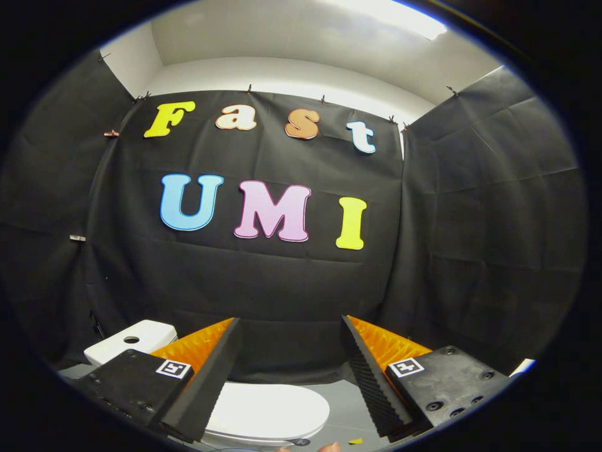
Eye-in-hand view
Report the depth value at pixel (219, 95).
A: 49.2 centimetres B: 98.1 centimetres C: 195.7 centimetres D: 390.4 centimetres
B: 98.1 centimetres
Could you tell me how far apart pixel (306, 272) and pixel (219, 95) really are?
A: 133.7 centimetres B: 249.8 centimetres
A: 133.7 centimetres
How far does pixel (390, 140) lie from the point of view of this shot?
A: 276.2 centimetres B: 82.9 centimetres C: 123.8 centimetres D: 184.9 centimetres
C: 123.8 centimetres
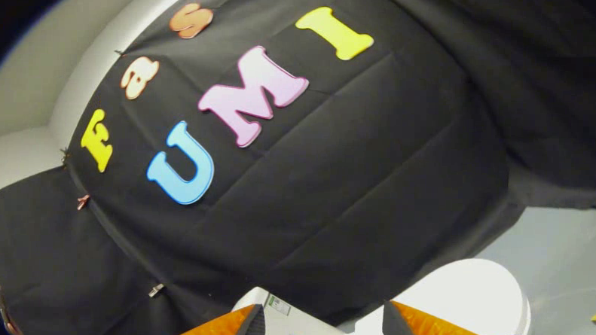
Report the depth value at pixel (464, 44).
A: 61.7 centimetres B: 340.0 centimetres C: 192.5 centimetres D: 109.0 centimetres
A: 61.7 centimetres
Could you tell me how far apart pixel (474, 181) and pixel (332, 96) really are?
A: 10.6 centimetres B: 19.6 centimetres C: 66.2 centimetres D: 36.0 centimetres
C: 66.2 centimetres
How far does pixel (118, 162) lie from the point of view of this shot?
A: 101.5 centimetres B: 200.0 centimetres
A: 101.5 centimetres
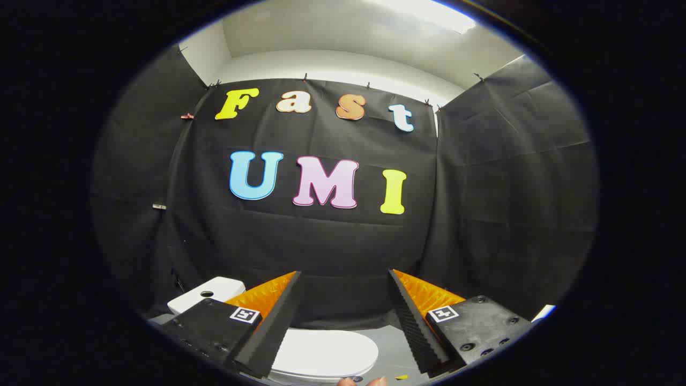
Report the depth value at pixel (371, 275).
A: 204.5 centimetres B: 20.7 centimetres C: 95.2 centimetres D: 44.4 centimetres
C: 95.2 centimetres
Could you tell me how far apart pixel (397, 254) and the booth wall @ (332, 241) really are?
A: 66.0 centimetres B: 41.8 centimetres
B: 41.8 centimetres
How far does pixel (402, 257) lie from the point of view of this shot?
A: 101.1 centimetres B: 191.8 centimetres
A: 101.1 centimetres
